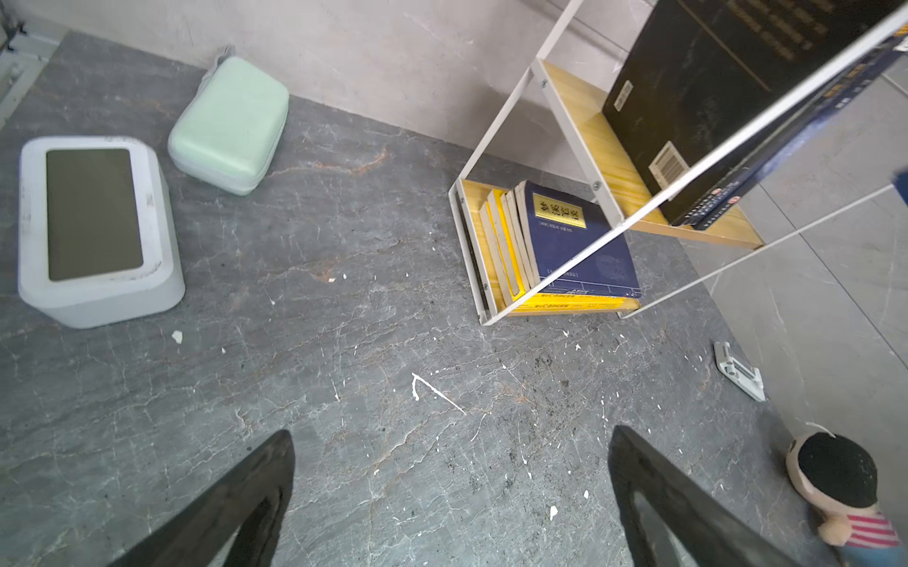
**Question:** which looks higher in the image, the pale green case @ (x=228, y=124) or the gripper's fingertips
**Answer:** the pale green case @ (x=228, y=124)

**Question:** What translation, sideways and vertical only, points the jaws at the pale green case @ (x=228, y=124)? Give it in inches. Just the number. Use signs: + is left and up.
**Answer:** (+8.8, +2.6)

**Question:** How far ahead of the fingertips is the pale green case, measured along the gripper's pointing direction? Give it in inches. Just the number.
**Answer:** 11.3

